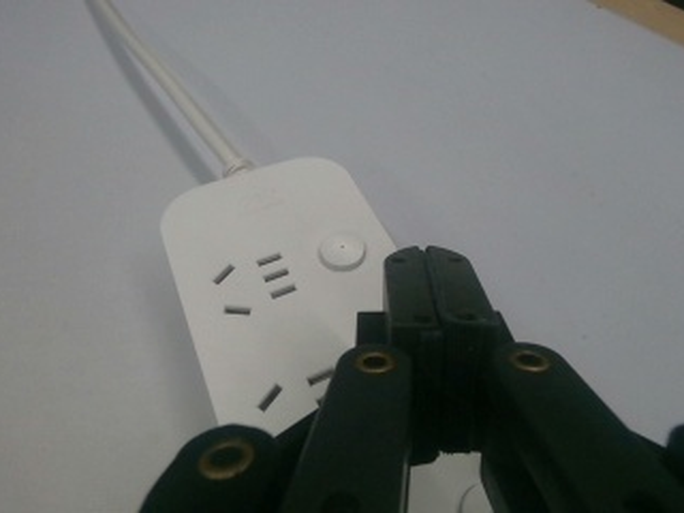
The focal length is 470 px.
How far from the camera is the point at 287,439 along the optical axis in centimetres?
6.7

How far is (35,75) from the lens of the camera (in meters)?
0.249

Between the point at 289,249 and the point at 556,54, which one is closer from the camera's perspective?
the point at 289,249

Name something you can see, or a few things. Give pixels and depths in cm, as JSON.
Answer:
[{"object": "round button", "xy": [343, 255], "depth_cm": 14.7}]

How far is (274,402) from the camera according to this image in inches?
4.80

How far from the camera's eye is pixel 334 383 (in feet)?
0.221

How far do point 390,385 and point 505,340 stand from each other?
24mm

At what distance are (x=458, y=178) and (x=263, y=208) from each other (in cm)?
9.9

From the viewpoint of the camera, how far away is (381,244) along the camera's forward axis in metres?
0.151

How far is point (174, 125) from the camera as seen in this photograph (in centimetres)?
22.9

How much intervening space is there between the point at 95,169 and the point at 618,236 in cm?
23.3

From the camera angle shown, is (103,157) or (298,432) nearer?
(298,432)

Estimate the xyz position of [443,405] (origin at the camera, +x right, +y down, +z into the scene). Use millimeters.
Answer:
(17, 25, 76)

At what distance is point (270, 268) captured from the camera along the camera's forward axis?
14.6 centimetres

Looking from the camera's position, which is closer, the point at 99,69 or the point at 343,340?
the point at 343,340

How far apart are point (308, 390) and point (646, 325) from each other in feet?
0.441

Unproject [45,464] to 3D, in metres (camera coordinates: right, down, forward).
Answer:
(-0.087, 0.062, 0.142)

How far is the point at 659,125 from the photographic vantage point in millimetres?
240
